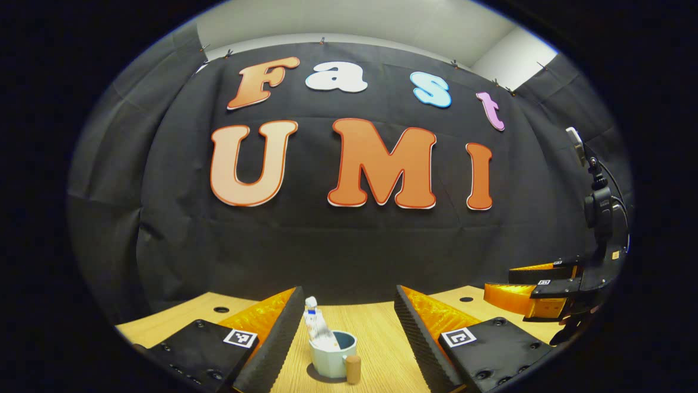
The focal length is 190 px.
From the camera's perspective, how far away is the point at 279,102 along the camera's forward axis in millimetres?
584

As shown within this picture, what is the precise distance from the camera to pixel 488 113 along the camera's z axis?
2.414 feet

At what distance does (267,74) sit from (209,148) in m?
0.419

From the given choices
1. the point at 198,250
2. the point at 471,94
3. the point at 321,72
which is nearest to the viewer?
the point at 198,250

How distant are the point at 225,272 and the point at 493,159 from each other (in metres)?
1.277

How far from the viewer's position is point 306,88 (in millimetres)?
608

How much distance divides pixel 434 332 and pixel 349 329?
548mm

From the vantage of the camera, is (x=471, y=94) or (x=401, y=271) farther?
(x=471, y=94)

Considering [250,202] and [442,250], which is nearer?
[250,202]

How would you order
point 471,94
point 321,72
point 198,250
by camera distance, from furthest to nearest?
point 471,94 > point 321,72 > point 198,250

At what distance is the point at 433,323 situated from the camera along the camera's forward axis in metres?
0.071

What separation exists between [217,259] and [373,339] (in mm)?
590

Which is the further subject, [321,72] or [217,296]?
[321,72]

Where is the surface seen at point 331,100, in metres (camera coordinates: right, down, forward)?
(-0.065, -0.402, 0.617)

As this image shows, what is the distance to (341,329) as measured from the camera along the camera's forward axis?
0.446 m

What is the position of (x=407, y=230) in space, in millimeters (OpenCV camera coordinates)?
(204, 130, 627)

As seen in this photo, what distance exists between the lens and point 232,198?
52.9cm

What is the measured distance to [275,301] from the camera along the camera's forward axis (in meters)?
0.102

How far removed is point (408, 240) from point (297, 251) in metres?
0.381

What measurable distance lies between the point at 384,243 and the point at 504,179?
0.755 metres

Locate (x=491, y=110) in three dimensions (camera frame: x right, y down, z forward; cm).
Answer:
(81.1, -57.5, 74.7)

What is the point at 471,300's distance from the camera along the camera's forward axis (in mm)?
533

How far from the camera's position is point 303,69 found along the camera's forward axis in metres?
0.617
